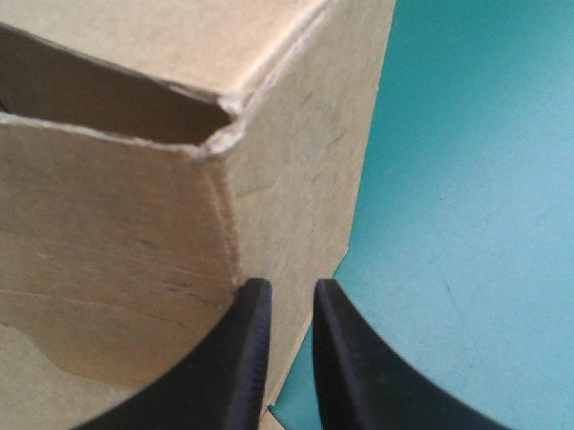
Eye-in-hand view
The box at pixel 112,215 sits 5 centimeters from the gripper's fingertips.
